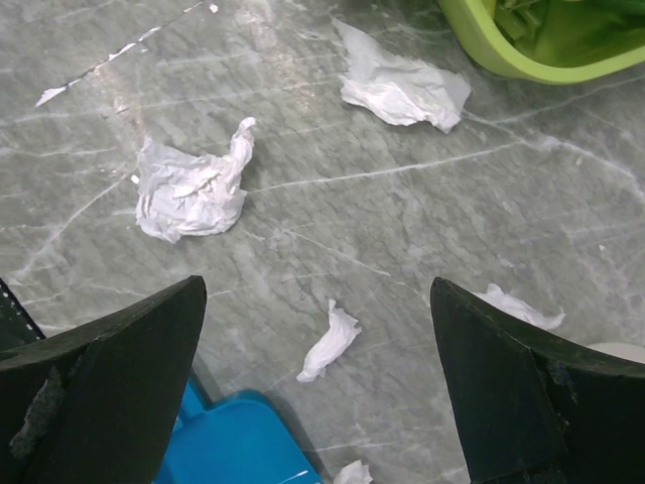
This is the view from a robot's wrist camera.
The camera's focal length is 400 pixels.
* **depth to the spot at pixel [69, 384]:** 7.3 centimetres
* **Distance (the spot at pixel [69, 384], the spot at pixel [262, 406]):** 27.8 centimetres
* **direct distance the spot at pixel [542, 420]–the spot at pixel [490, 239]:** 27.4 centimetres
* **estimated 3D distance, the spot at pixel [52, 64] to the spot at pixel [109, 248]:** 14.3 centimetres
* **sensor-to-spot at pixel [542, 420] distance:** 7.2 centimetres
